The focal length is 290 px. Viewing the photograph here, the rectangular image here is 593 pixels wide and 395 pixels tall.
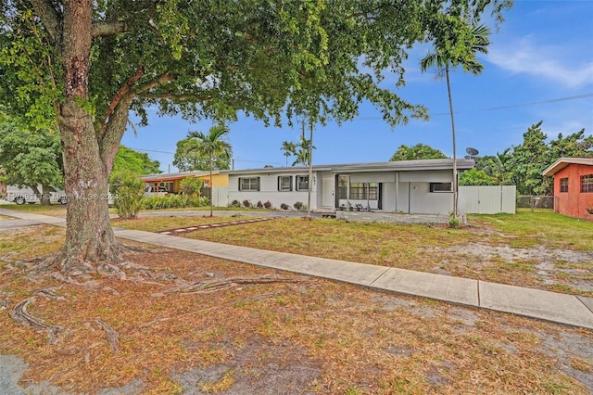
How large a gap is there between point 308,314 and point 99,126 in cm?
616

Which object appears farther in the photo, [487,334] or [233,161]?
[233,161]

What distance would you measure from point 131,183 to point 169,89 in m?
9.38

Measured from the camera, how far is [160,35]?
5402 mm

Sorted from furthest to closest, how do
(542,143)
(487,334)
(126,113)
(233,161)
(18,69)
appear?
1. (233,161)
2. (542,143)
3. (126,113)
4. (18,69)
5. (487,334)

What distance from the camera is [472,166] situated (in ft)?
45.8

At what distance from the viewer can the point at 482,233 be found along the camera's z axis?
10875mm

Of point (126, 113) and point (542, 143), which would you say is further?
point (542, 143)

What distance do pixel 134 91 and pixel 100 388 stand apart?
612 centimetres

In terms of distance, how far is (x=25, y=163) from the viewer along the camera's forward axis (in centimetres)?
2025

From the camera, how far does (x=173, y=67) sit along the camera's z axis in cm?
601

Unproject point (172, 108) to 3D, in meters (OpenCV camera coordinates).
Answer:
(-3.81, -2.75, 9.01)

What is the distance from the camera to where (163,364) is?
8.76 ft

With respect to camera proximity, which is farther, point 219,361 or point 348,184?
point 348,184

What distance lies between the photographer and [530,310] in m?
3.93

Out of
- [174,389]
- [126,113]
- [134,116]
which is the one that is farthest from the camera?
[134,116]

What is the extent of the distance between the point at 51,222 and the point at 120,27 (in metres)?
11.8

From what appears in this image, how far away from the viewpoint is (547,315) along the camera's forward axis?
3768 millimetres

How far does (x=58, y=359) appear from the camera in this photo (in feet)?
9.13

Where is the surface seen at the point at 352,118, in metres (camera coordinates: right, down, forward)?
(1.45, -2.05, 7.55)

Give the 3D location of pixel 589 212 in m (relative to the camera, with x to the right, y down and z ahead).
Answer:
(14.56, 0.76, 14.52)

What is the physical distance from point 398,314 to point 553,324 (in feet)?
6.06

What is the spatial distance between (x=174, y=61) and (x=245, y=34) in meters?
1.63
